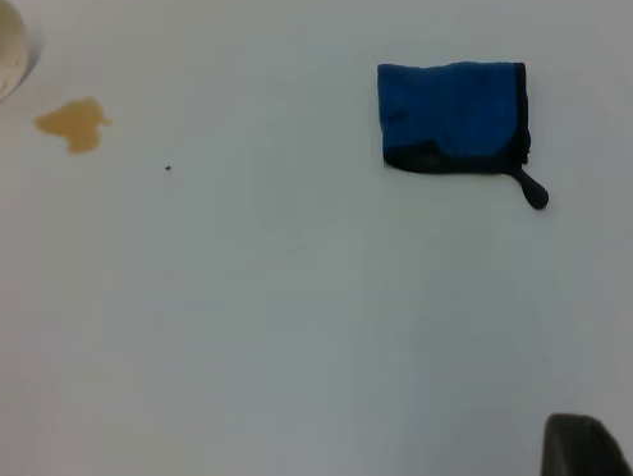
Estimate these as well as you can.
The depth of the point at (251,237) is 56.0cm.
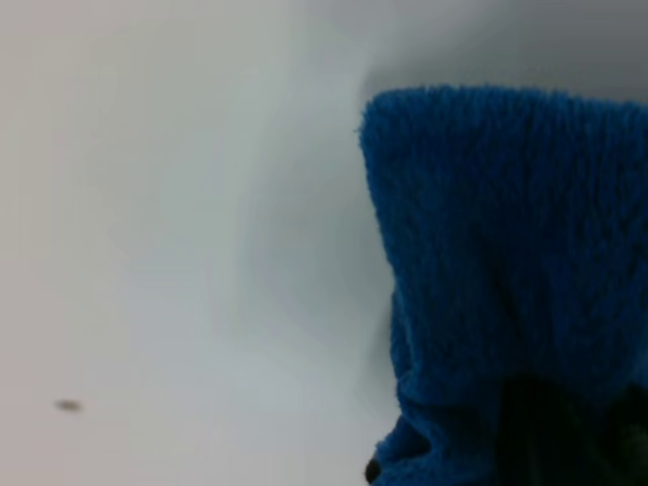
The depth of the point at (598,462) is 9.2cm.
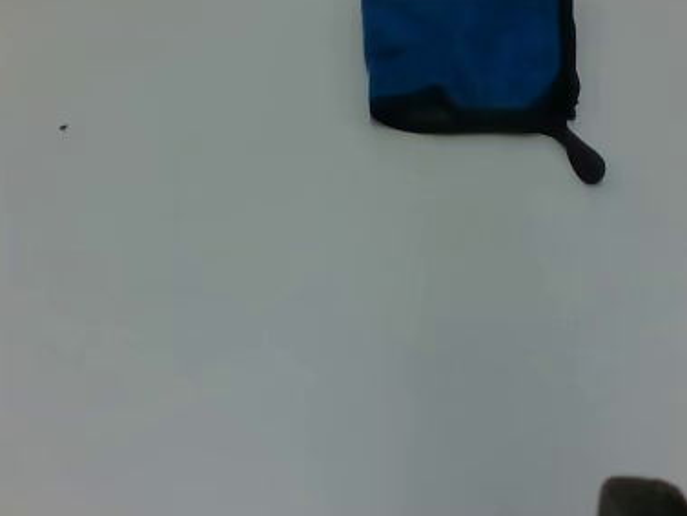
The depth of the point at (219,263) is 54.6cm.
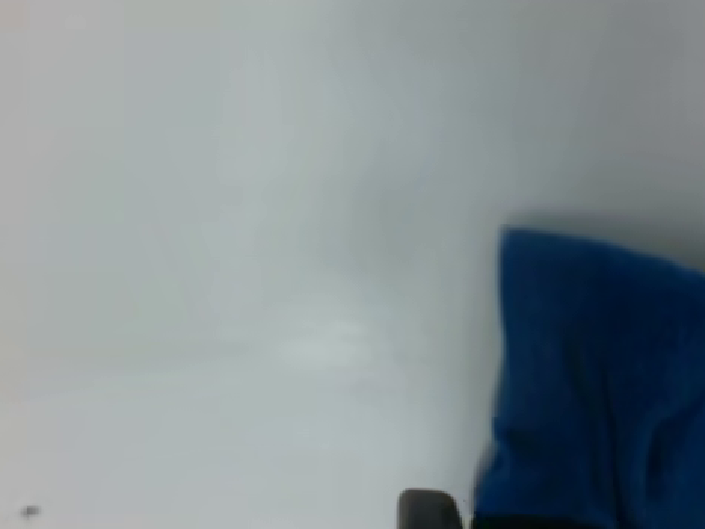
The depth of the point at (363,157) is 25.9cm.
